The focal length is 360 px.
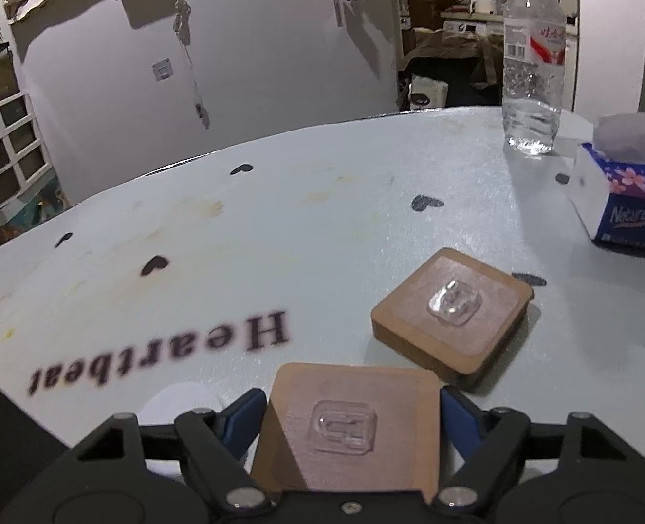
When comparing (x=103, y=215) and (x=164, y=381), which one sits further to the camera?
(x=103, y=215)

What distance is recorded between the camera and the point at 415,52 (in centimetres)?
87.7

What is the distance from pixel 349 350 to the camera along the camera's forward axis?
7.46 inches

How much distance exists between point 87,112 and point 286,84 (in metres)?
0.632

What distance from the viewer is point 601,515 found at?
0.113ft

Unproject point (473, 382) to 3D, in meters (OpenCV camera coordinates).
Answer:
(0.072, 0.057, 0.156)

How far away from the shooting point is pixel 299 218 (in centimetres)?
30.4

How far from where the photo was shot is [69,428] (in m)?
0.173

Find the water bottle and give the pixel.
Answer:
[535, 64]

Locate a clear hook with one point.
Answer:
(347, 434)

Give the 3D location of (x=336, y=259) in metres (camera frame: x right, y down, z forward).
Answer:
(0.009, -0.002, 0.252)

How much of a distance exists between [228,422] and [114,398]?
14.3 centimetres

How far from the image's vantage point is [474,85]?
91.6cm

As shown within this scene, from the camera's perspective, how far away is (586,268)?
204mm

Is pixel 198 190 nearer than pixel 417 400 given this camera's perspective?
No

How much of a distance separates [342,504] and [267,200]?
310 mm

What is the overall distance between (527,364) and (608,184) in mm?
146

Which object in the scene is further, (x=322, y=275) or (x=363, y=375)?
(x=322, y=275)

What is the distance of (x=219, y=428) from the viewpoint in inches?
3.66
